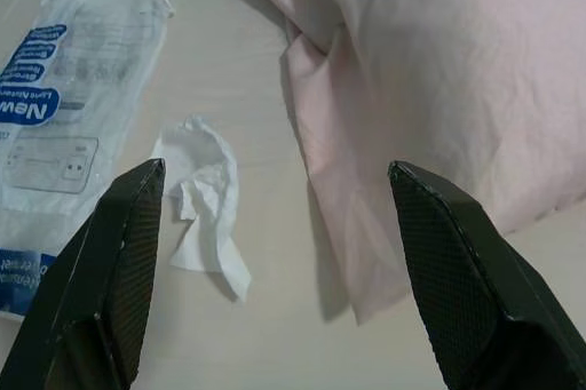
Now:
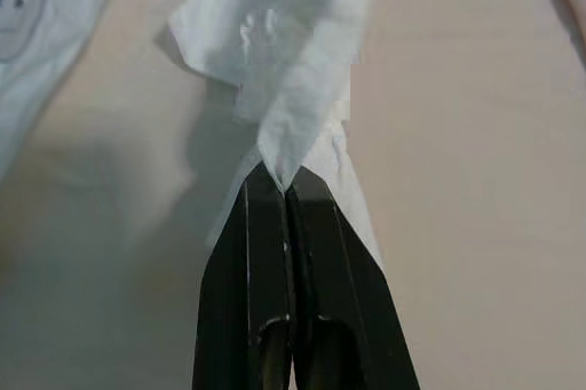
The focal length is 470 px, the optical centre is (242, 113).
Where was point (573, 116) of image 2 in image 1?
[299, 198]
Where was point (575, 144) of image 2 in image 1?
[298, 209]
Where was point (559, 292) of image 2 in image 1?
[285, 264]
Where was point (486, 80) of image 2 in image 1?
[269, 186]
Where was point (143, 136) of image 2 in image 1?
hidden
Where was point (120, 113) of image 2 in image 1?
hidden
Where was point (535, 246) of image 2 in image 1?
[279, 249]
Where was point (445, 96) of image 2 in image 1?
[252, 194]
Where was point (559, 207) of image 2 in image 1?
[289, 234]
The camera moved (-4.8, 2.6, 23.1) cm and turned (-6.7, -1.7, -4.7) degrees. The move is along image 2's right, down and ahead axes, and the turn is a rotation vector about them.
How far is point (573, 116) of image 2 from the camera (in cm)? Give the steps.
In image 1: (299, 198)
Lens distortion: small
Corrected for the turn = (299, 198) rotated by (6.7, 1.7, 4.7) degrees = (307, 147)
Parallax in x = 307 − 573 = -266 px
Pixels from centre = 307 − 242 = 65 px
Depth = (focal length × move right − pixels from centre × move ahead) / parallax = (470 × (-4.8) − 65 × 23.1) / (-266) = (-2256 − 1501.5) / (-266) = -3757.5 / (-266) = 14.1 cm
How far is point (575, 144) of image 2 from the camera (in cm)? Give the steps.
In image 1: (298, 209)
Lens distortion: small
Corrected for the turn = (298, 209) rotated by (6.7, 1.7, 4.7) degrees = (305, 158)
Parallax in x = 305 − 575 = -270 px
Pixels from centre = 305 − 242 = 63 px
Depth = (focal length × move right − pixels from centre × move ahead) / parallax = (470 × (-4.8) − 63 × 23.1) / (-270) = (-2256 − 1455.3) / (-270) = -3711.3 / (-270) = 13.7 cm
